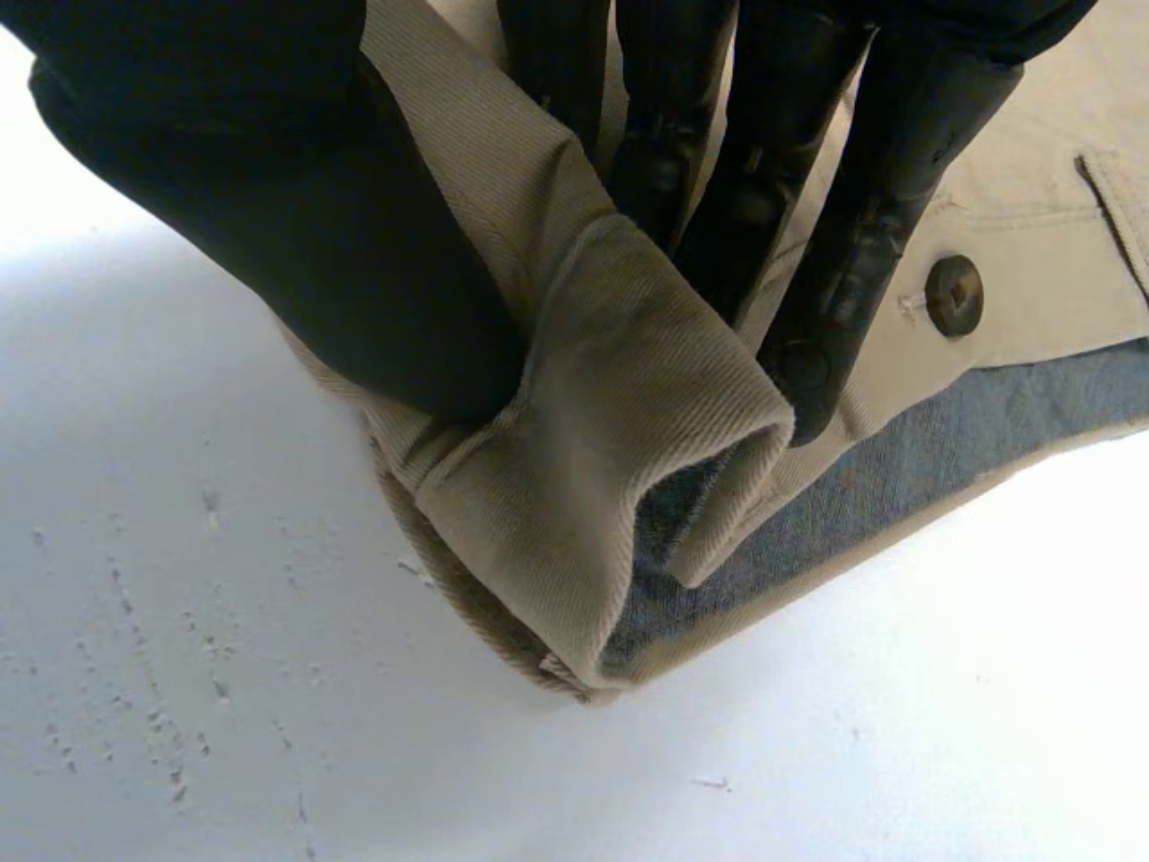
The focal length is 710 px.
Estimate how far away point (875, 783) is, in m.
0.137
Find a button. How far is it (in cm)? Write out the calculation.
Location: (956, 297)
Endpoints: (927, 296), (982, 296)
Size in pixels = 982 - 927 = 55 px
Physical size ≈ 1.3 cm
Distance from the camera = focal length · physical size / size in pixels = 710 · 1.3 / 55 = 16.8 cm
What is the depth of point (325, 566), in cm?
11.2
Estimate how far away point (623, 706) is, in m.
0.122
